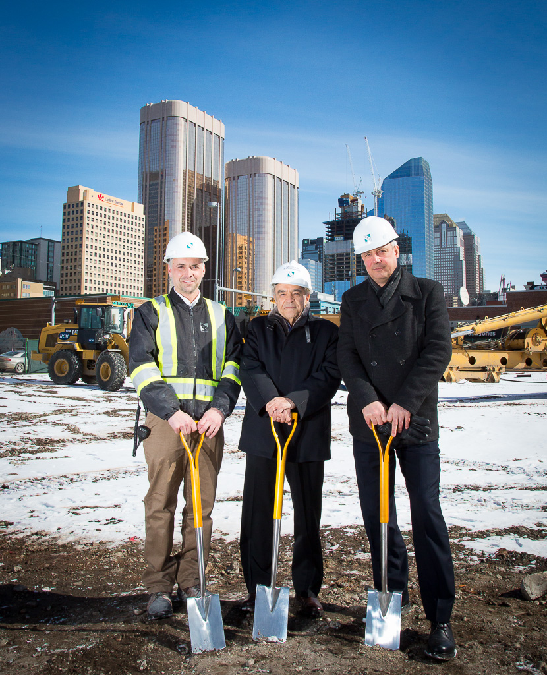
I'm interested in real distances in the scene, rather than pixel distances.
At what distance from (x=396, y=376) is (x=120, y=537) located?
9.05ft

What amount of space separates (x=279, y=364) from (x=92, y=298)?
56656 mm

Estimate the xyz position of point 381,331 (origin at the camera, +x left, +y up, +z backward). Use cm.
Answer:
(-65, 4, -314)

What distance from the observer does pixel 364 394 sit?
3.07 m

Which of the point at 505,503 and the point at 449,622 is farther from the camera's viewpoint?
the point at 505,503

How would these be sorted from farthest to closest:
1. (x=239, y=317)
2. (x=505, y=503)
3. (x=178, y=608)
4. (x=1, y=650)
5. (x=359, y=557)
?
(x=239, y=317), (x=505, y=503), (x=359, y=557), (x=178, y=608), (x=1, y=650)

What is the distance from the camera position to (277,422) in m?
3.31

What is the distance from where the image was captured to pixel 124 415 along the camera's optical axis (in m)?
11.7

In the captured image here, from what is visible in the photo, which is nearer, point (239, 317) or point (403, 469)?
point (403, 469)

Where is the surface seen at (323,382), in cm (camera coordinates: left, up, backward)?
(-32, -28, -329)

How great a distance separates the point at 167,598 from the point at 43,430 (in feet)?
25.0

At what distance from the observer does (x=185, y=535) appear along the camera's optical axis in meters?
3.36

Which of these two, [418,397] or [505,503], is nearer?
[418,397]

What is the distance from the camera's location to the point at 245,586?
11.7 ft

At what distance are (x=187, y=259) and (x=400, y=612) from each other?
2440 mm

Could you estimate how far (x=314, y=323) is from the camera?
138 inches

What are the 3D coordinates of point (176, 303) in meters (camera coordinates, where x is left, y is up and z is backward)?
(0.65, 0.23, -3.48)

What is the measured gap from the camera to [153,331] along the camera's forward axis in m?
3.39

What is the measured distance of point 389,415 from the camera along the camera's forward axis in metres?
2.95

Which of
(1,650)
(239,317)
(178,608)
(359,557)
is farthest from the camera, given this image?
(239,317)

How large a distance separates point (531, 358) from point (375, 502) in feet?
52.2

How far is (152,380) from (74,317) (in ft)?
54.5

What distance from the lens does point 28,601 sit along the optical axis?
330 centimetres
